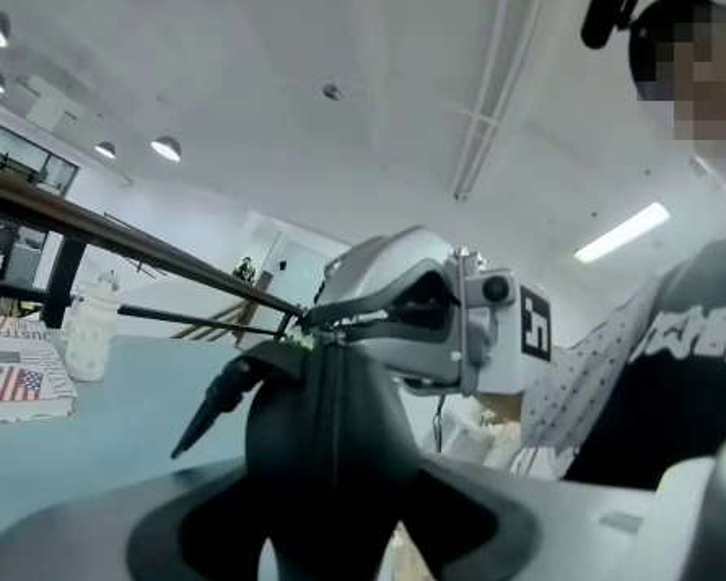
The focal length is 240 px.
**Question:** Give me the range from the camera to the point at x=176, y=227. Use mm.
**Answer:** around 4405 millimetres

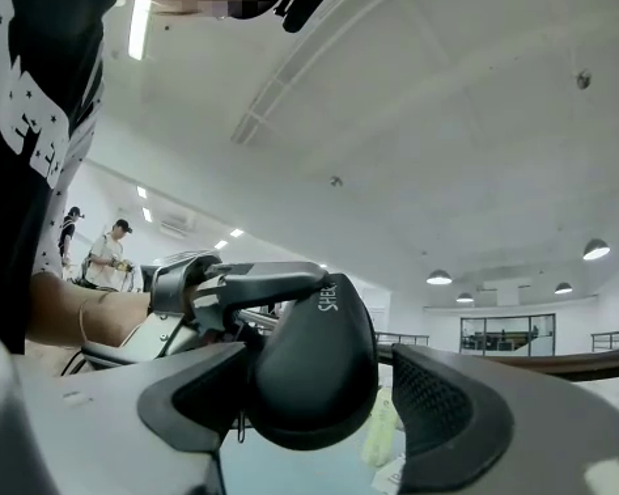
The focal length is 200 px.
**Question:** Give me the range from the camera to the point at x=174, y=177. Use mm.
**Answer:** around 2648 millimetres

